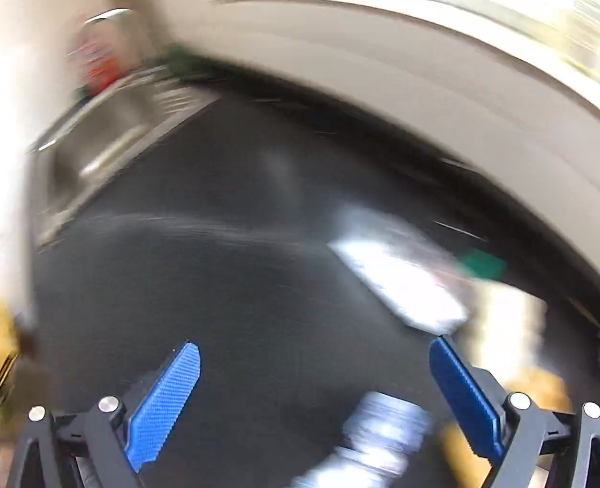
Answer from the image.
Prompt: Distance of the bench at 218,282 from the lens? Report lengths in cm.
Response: About 27.4 cm.

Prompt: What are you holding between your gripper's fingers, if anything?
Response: Nothing; the gripper is open.

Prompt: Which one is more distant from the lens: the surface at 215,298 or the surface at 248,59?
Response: The surface at 248,59.

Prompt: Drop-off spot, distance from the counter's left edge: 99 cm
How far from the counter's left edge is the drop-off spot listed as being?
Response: 99 cm

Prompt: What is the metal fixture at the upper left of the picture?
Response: It is a metal sink set into the countertop.

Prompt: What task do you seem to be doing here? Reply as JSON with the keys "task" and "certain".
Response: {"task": "moving over a dark countertop with several items on it, perhaps to pick up or tidy them", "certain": false}

